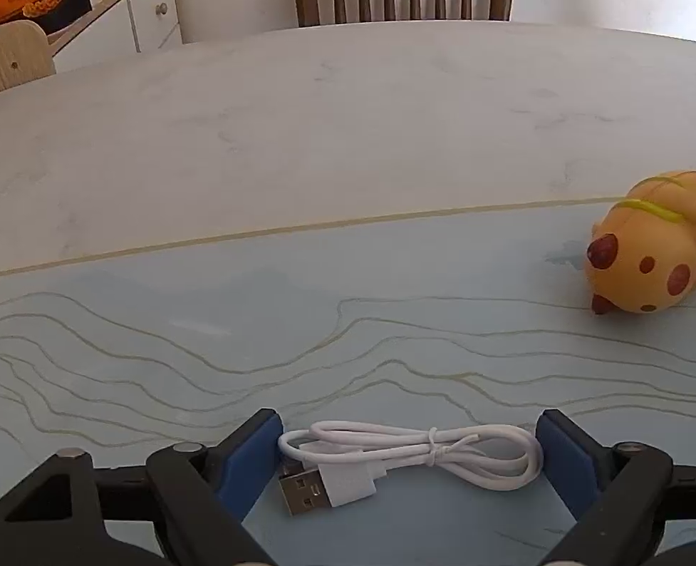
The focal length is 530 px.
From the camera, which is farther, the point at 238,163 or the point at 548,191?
the point at 238,163

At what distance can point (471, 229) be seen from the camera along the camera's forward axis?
0.234m

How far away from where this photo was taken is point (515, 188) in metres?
0.256

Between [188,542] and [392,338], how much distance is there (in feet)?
0.432

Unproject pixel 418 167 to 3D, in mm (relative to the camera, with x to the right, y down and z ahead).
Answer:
(36, -60, 274)

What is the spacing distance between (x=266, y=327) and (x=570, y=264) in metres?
0.128

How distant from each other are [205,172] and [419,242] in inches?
5.13

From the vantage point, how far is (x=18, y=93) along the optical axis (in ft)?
1.430

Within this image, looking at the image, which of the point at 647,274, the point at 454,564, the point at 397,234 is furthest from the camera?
the point at 397,234

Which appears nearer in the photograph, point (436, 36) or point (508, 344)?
point (508, 344)

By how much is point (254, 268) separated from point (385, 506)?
4.68 inches

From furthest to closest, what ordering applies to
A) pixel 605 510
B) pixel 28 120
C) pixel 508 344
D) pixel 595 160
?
pixel 28 120, pixel 595 160, pixel 508 344, pixel 605 510

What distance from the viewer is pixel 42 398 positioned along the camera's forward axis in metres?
0.181

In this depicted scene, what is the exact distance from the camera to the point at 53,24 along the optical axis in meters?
0.488

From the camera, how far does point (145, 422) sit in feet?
0.566

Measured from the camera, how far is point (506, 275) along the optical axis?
21.2 cm

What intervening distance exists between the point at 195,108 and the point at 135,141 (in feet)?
0.166

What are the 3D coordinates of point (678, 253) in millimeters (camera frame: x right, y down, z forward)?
(116, -11, 162)

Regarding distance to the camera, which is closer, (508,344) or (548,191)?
(508,344)

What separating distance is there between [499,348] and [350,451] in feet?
0.242

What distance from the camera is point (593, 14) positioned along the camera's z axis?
1034 millimetres

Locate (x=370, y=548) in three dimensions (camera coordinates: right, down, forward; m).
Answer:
(0.005, 0.074, 0.136)

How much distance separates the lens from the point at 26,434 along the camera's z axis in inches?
6.66
